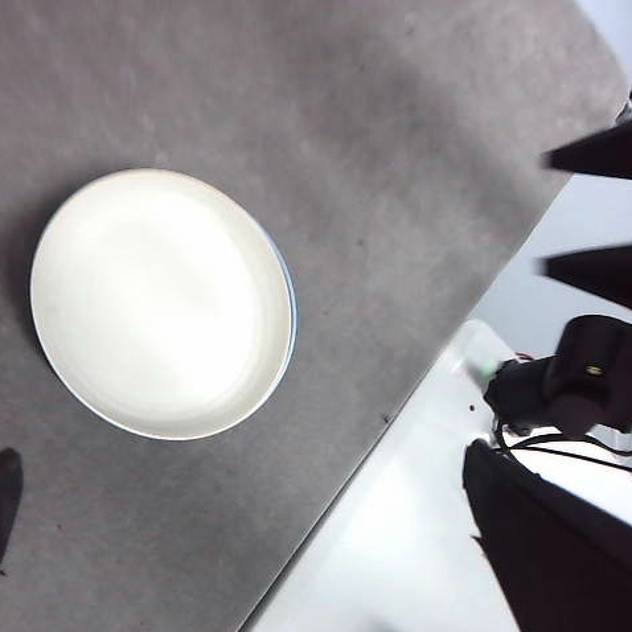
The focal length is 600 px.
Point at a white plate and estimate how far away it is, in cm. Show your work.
Position in the image: (159, 302)
Opposite edges: (61, 205), (261, 405)
Size in the image = √((261 - 61)² + (405 - 205)²) = 283 px
Real size ≈ 20.9 cm
Depth = focal length × real size / size in the image = 600 × 20.9 / 283 = 44.3 cm
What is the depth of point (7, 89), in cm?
46.2
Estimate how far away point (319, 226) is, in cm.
54.8
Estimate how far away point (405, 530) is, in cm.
50.6
